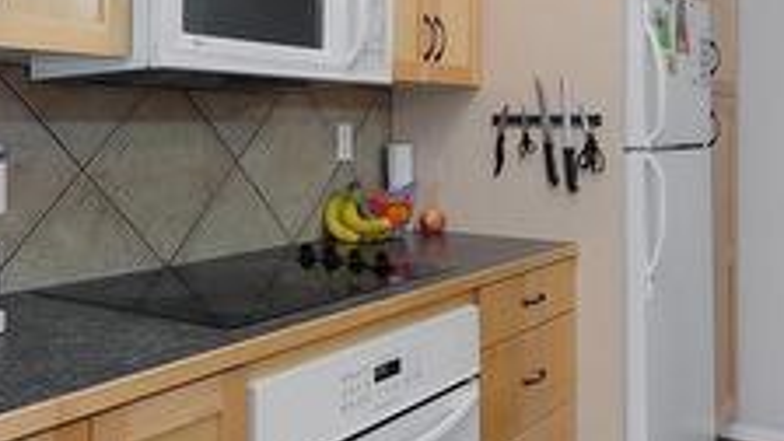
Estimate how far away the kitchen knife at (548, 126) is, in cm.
250.4
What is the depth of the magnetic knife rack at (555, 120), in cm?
252.8
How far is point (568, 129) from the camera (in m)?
2.463
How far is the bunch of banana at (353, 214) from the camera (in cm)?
249.2
